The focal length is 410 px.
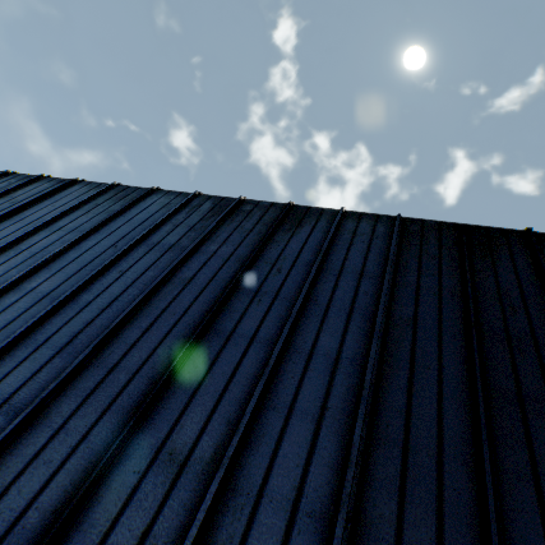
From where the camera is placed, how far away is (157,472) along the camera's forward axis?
5190mm

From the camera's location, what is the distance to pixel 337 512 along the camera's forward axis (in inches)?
185

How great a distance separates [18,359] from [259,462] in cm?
433

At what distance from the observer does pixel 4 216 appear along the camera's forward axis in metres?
11.1

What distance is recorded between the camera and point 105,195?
12110 millimetres

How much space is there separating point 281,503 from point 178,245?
241 inches

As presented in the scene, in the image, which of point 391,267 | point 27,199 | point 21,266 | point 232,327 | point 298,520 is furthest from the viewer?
point 27,199

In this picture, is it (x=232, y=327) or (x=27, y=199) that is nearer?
(x=232, y=327)

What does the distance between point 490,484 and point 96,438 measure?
15.8ft

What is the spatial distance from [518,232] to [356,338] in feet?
17.6

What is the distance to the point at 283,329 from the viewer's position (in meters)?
6.89

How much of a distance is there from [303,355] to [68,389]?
350 cm

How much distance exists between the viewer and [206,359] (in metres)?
6.62

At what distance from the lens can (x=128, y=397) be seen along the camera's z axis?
611 centimetres

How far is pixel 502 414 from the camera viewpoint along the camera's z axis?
18.2 feet

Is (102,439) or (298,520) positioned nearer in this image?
(298,520)

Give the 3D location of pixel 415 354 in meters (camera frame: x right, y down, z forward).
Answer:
(2.24, 1.25, 6.46)

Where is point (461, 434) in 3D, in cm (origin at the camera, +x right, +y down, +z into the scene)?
(240, 203, 534)

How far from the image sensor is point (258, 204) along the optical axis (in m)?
11.1

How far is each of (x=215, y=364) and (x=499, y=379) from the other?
13.8 feet

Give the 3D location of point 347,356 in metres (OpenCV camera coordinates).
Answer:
(1.19, 1.29, 6.50)

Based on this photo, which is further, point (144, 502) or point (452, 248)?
point (452, 248)

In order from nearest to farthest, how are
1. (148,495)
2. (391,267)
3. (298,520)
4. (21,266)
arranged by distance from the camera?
1. (298,520)
2. (148,495)
3. (391,267)
4. (21,266)
